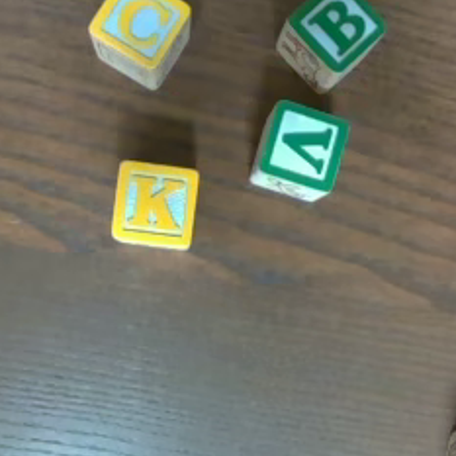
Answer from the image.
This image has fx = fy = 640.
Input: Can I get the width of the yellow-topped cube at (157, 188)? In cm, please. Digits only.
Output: 2.9
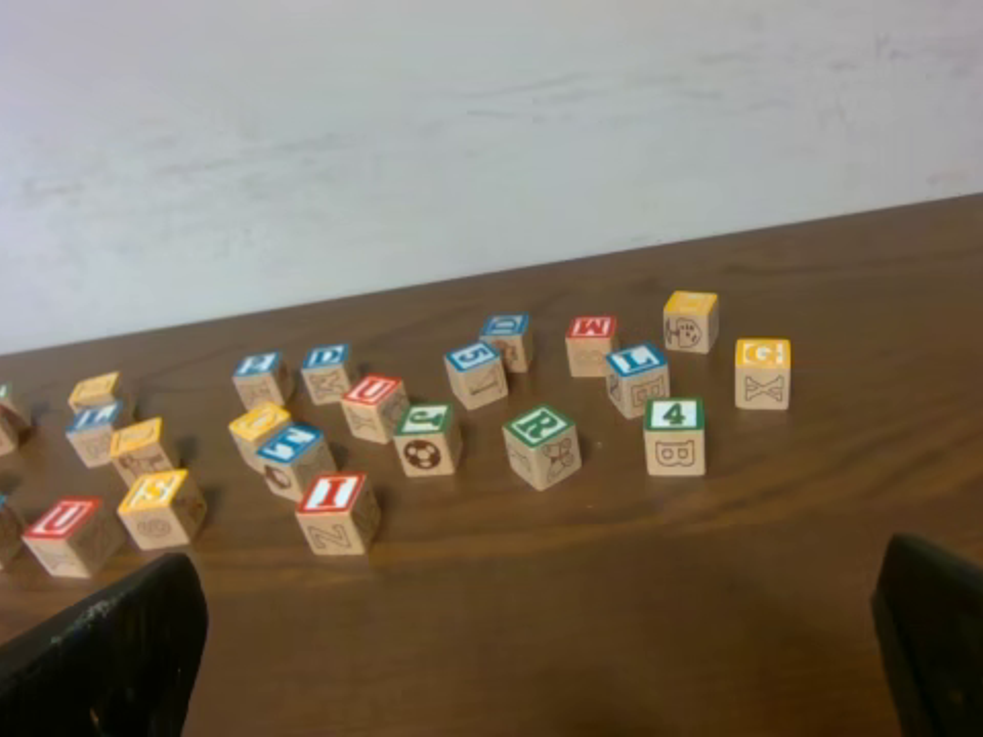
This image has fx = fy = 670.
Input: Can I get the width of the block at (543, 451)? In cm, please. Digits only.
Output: 4.2
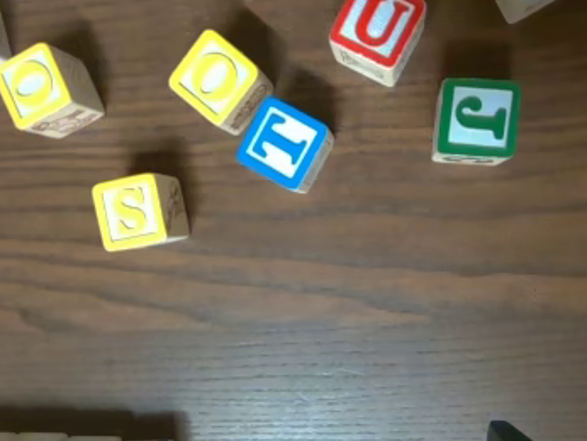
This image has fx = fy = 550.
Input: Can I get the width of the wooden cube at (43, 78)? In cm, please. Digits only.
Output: 4.0
